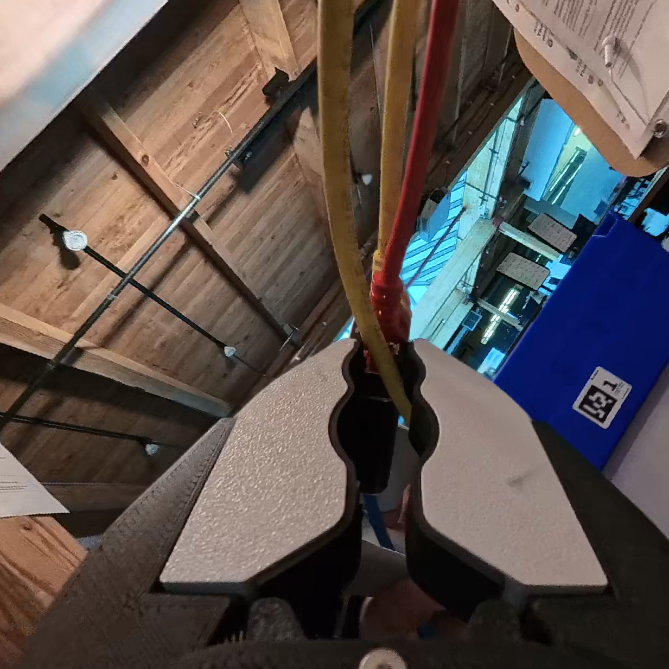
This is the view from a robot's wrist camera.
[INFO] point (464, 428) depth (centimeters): 9
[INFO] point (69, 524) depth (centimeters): 430
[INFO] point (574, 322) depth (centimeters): 33
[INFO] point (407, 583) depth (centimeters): 18
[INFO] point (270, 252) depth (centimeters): 484
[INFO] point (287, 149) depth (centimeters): 419
